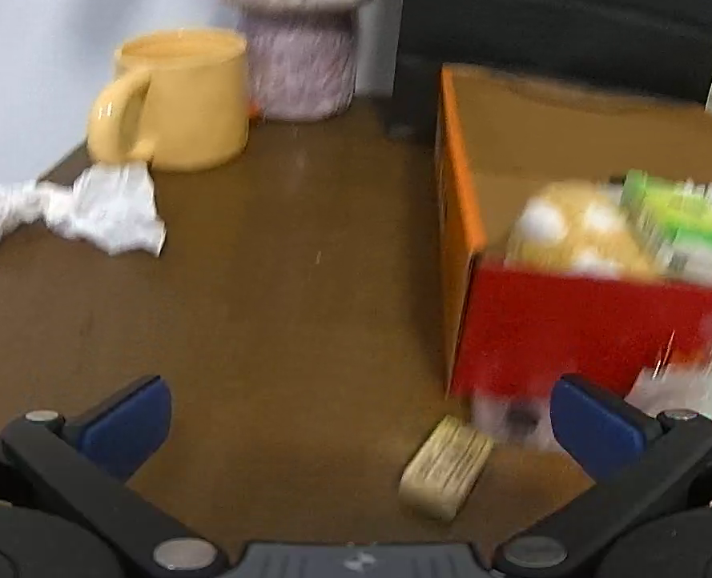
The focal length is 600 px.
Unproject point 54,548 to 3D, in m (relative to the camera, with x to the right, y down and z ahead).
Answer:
(-0.034, 0.030, 0.058)

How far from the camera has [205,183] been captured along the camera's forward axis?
38.2cm

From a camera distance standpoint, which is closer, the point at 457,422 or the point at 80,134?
the point at 457,422

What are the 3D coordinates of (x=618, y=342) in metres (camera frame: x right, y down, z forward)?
(0.100, 0.022, 0.213)

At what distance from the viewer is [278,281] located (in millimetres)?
303

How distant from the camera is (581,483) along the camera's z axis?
210mm

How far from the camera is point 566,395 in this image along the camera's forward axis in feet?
0.440

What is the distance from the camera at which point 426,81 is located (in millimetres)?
434

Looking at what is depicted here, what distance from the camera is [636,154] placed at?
398 mm

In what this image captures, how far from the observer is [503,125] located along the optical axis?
1.300ft

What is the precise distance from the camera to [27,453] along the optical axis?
0.080 m

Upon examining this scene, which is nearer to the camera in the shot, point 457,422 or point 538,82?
point 457,422

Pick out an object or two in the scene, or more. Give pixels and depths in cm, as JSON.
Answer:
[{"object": "bench", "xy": [286, 273], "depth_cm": 30.9}]

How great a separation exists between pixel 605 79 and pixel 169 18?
1.380 ft

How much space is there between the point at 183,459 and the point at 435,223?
0.212 meters

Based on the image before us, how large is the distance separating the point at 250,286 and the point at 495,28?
272 mm

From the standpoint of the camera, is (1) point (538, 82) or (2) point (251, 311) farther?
(1) point (538, 82)

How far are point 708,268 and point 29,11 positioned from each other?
2.234 feet
